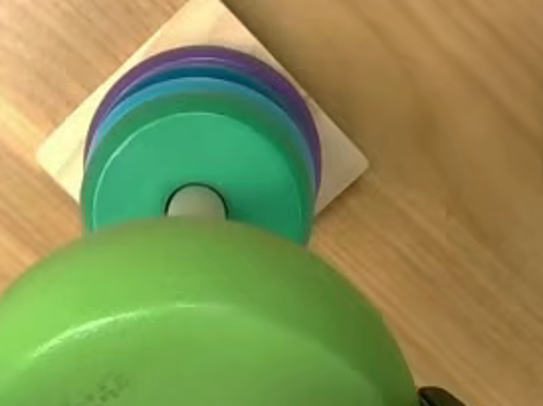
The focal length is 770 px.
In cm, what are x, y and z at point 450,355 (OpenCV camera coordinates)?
(6.8, 5.8, 31.1)

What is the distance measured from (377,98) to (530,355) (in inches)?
4.64

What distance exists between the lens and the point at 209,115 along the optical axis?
0.600 feet

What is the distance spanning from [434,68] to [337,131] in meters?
0.05

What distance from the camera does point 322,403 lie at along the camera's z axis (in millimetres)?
77

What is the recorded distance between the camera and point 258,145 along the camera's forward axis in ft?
0.60

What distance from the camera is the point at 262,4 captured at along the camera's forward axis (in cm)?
27.4

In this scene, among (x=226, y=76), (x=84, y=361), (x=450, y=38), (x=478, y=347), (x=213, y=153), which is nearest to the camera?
(x=84, y=361)

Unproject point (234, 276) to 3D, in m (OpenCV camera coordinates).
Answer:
(-0.004, 0.007, 0.077)

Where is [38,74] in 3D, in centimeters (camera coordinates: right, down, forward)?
(-8.5, -4.7, 27.1)

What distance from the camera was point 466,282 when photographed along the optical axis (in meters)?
0.30

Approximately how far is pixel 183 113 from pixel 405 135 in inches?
5.02

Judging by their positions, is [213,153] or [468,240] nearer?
[213,153]

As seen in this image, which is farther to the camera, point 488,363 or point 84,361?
point 488,363

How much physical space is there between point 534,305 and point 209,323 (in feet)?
0.85

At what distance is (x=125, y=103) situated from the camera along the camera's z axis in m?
0.20

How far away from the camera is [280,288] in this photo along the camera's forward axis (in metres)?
0.08

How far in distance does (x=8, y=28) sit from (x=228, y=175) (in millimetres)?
130

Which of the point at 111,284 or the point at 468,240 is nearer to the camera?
the point at 111,284

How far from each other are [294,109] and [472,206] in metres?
0.10

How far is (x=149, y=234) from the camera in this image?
0.08 metres

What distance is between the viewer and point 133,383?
0.244 feet

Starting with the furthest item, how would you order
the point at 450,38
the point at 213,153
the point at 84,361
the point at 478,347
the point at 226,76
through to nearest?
the point at 478,347, the point at 450,38, the point at 226,76, the point at 213,153, the point at 84,361
